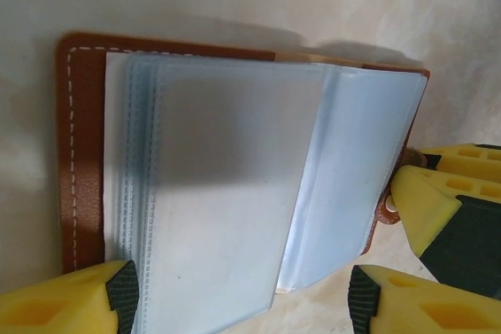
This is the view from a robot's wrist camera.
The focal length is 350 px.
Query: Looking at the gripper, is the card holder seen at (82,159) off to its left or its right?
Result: Left.
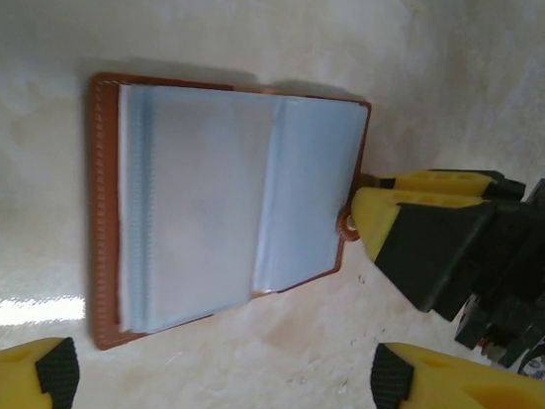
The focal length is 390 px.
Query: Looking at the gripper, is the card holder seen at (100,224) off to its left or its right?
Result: Left.
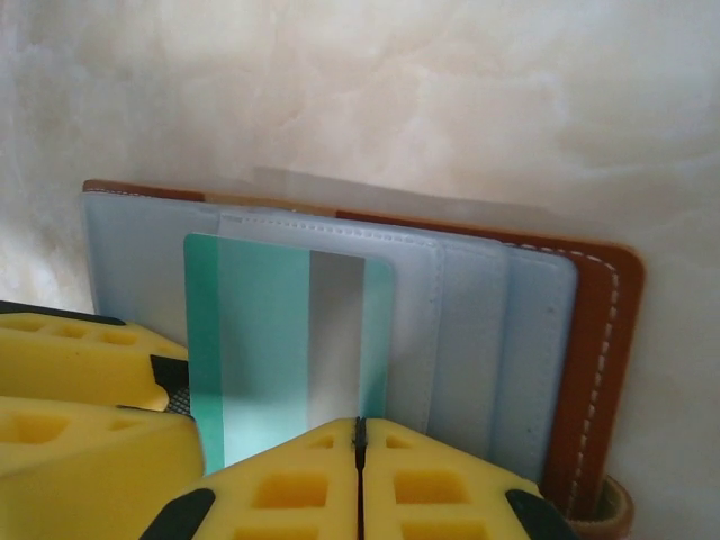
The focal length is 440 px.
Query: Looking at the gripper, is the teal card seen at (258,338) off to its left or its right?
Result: Left.
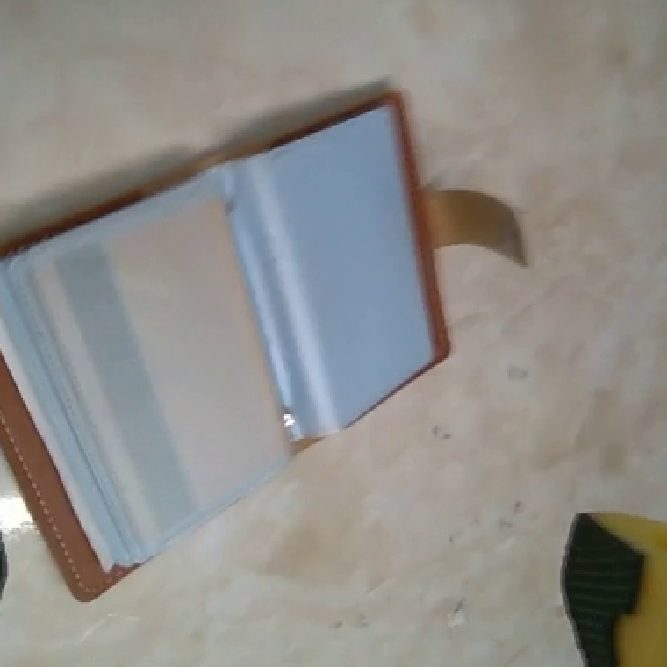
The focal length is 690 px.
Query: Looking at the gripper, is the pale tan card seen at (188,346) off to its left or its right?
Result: Left.
